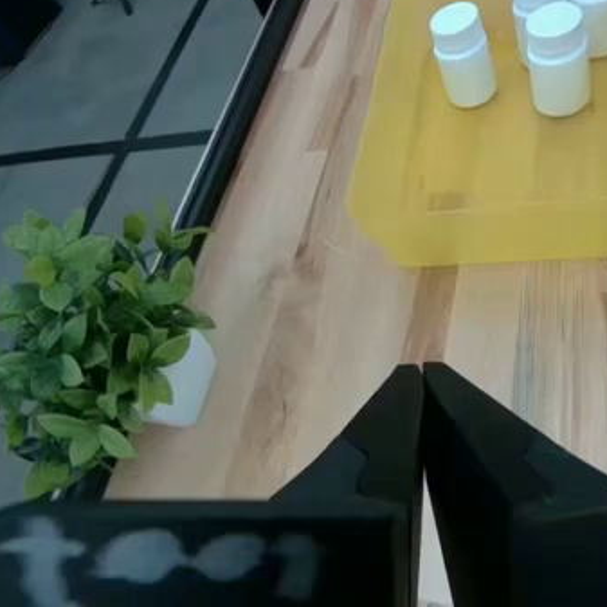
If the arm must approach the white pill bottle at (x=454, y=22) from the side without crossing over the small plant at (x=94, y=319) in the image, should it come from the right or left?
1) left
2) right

2

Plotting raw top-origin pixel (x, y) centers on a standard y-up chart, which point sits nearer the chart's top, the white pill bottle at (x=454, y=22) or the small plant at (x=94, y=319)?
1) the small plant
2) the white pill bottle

1

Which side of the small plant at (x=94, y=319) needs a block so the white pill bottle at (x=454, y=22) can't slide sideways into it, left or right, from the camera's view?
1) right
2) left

1

